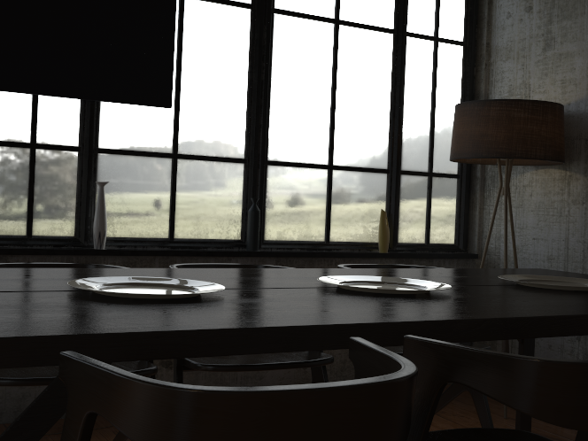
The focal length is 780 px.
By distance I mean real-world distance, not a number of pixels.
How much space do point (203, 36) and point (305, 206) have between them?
4.46 feet

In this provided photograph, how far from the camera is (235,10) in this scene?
5160 mm

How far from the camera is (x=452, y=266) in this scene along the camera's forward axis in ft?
19.9

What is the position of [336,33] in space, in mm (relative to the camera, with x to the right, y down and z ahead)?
(297, -1330, 5566)

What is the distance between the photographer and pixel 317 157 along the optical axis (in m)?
5.53

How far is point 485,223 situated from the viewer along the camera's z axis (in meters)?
6.18

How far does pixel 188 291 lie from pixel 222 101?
2668 mm

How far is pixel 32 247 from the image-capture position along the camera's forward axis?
450 cm

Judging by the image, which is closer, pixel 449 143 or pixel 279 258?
pixel 279 258

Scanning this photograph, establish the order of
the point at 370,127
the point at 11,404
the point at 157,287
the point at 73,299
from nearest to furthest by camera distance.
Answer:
the point at 73,299 < the point at 157,287 < the point at 11,404 < the point at 370,127

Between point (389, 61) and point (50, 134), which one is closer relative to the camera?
point (50, 134)

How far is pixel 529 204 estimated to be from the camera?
5808 mm

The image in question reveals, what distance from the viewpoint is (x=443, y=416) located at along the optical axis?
5129mm

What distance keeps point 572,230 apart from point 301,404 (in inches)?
176

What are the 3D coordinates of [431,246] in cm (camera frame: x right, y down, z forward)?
(105, 20, 608)

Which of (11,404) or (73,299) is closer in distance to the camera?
(73,299)

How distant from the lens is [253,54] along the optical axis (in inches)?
206

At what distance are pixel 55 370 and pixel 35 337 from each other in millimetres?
1543

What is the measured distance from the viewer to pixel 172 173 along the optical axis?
4.97 metres

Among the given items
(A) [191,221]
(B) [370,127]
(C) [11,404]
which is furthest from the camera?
(B) [370,127]

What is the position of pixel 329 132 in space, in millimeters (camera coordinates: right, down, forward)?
(253, -626, 5580)

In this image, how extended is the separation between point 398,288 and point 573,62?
310 cm

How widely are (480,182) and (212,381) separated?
2.63 meters
